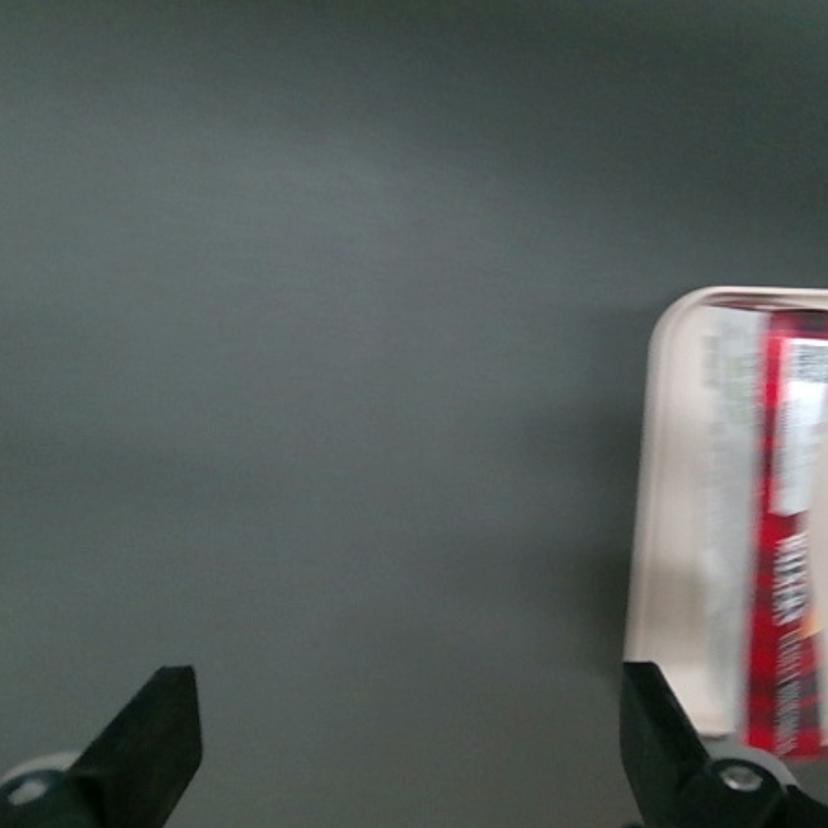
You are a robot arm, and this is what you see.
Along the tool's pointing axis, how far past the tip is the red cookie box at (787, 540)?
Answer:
About 0.143 m
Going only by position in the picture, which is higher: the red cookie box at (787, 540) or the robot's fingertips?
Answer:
The red cookie box at (787, 540)
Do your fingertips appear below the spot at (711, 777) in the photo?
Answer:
No
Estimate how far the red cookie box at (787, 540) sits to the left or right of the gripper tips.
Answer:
Right by 0.155 m
